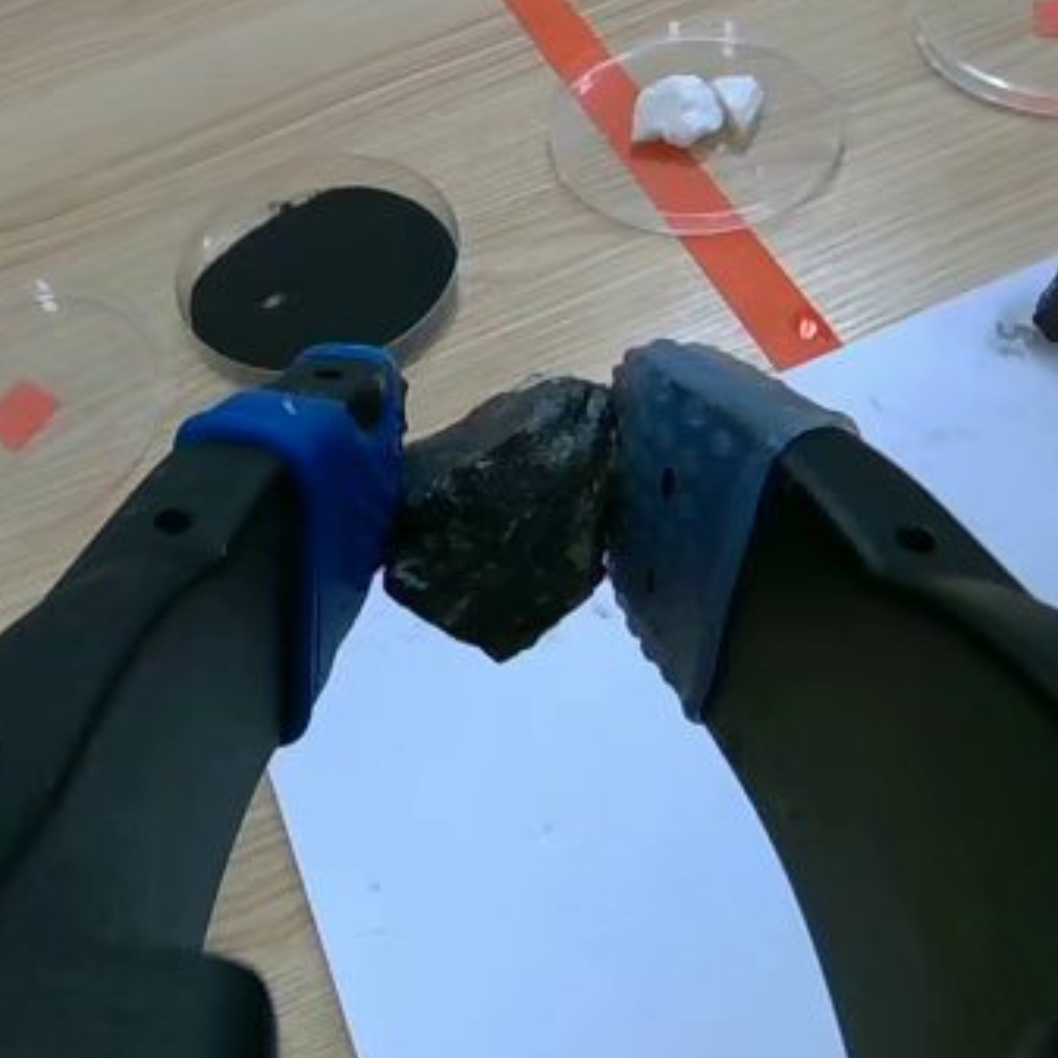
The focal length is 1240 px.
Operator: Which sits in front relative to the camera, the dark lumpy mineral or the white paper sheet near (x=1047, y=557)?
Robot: dark lumpy mineral
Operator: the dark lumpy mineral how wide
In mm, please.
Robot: 24
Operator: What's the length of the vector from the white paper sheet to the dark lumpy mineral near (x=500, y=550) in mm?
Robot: 213
